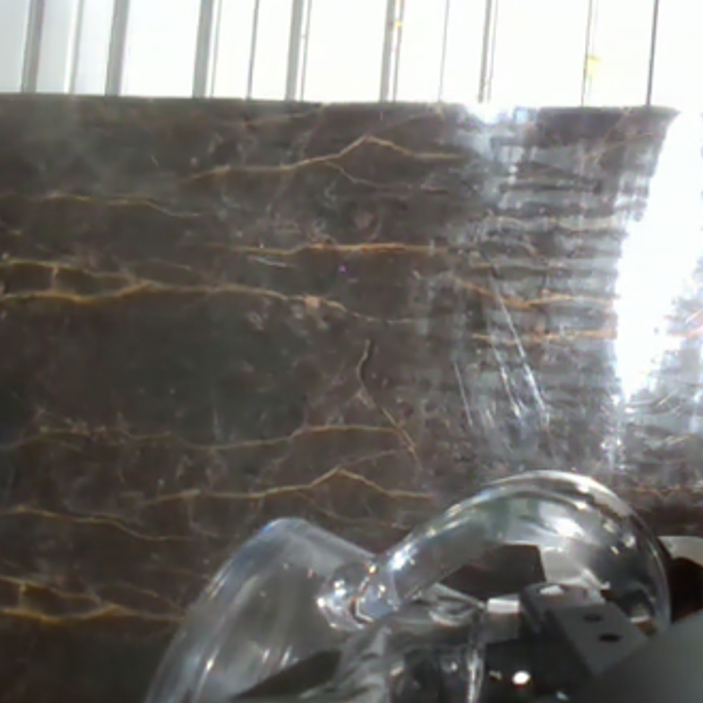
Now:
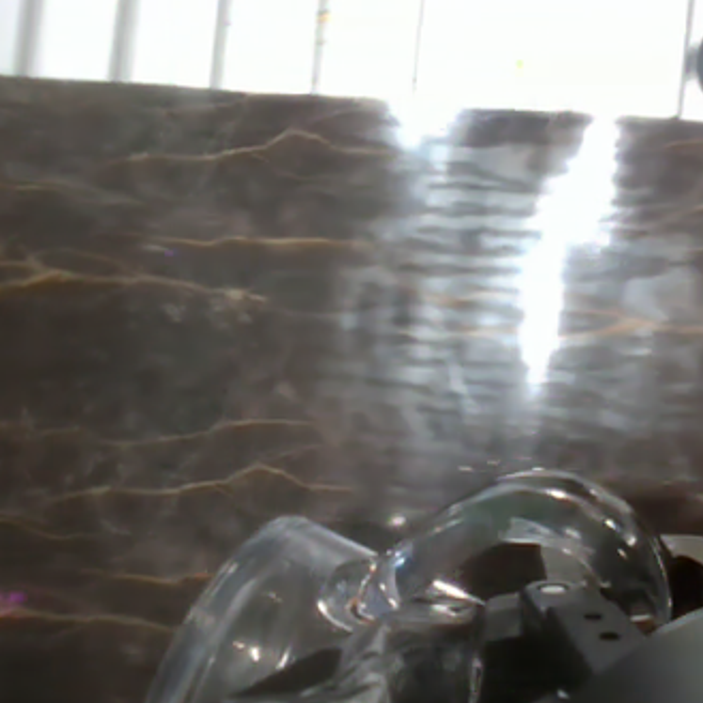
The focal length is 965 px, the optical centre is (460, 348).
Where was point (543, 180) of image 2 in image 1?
[618, 178]
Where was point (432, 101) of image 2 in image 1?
[503, 102]
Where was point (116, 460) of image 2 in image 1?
[204, 464]
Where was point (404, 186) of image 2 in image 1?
[477, 190]
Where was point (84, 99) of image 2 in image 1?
[169, 115]
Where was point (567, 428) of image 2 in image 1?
[650, 435]
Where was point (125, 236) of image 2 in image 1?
[209, 246]
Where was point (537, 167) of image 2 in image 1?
[611, 165]
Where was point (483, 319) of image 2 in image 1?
[558, 322]
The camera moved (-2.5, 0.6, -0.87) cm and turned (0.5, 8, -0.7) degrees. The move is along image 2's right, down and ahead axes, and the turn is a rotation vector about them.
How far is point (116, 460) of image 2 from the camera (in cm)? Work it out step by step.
Same point in image 1: (204, 464)
Lens distortion: small
With the camera's turn undone = (204, 464) rotated by (-0.5, -8, 0.7) degrees = (51, 474)
Parallax in x = 51 - 116 = -65 px
Pixels from centre = 51 - 460 = -409 px
Depth = (focal length × move right - pixels from centre × move ahead) / parallax = (965 × (-2.5) - (-409) × (-0.87)) / (-65) = (-2412.5 - 355.83) / (-65) = -2768.33 / (-65) = 42.6 cm
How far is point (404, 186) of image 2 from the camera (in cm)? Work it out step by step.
Same point in image 1: (477, 190)
Lens distortion: small
With the camera's turn undone = (477, 190) rotated by (-0.5, -8, 0.7) degrees = (344, 197)
Parallax in x = 344 - 404 = -60 px
Pixels from centre = 344 - 460 = -116 px
Depth = (focal length × move right - pixels from centre × move ahead) / parallax = (965 × (-2.5) - (-116) × (-0.87)) / (-60) = (-2412.5 - 100.92) / (-60) = -2513.42 / (-60) = 41.9 cm
